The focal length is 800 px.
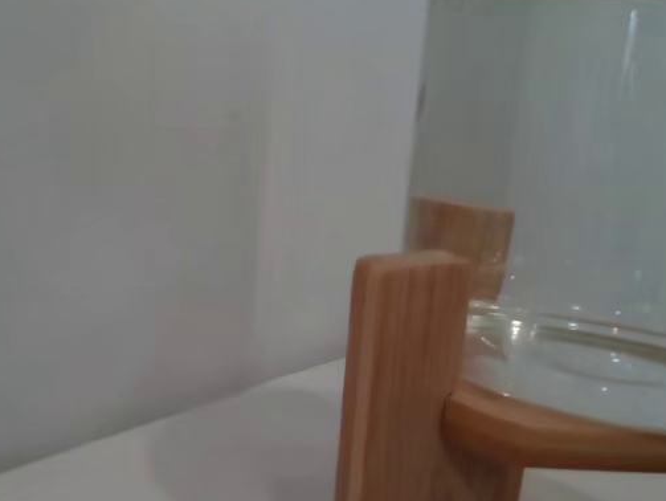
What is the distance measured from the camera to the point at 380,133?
1.753 feet

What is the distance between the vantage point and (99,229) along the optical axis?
0.389 m

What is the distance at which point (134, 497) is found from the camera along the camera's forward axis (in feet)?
1.177

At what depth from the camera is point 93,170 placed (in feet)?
1.237

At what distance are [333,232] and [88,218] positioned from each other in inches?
7.15

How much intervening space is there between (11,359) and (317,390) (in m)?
0.186

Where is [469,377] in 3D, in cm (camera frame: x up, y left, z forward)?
(-3.9, -4.1, 24.7)

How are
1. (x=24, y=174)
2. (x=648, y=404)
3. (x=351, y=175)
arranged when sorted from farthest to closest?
(x=351, y=175) > (x=24, y=174) > (x=648, y=404)

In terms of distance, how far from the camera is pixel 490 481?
0.845 ft

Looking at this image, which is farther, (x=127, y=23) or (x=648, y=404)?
(x=127, y=23)

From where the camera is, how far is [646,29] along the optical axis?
0.215m

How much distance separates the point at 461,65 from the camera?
0.248 m

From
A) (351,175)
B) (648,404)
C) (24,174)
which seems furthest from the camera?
(351,175)

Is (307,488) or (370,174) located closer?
(307,488)

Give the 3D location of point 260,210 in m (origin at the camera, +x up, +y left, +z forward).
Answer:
(0.023, 0.042, 0.466)

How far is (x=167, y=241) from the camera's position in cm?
42.0

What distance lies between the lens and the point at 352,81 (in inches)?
19.68

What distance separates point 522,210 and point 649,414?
6.6 centimetres

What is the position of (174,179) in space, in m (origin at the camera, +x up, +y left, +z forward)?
(0.037, 0.082, 0.414)

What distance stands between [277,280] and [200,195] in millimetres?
86

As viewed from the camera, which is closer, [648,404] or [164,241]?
[648,404]

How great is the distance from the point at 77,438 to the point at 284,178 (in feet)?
0.601

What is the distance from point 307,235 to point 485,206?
26.6 centimetres
